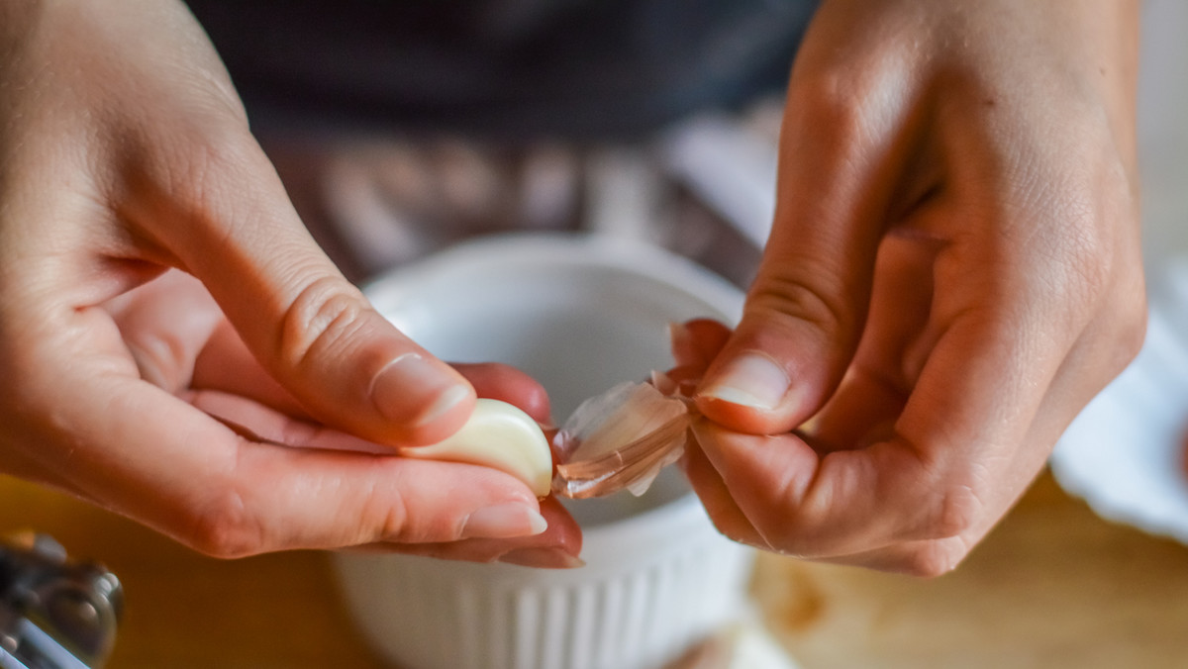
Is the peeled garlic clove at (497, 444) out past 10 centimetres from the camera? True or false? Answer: true
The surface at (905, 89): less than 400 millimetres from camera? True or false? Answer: true
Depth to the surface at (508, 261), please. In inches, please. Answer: 13.1 inches, roughly.
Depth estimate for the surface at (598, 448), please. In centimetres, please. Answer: About 25.5 centimetres.
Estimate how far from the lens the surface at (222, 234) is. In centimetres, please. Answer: It's about 22.2 centimetres away.
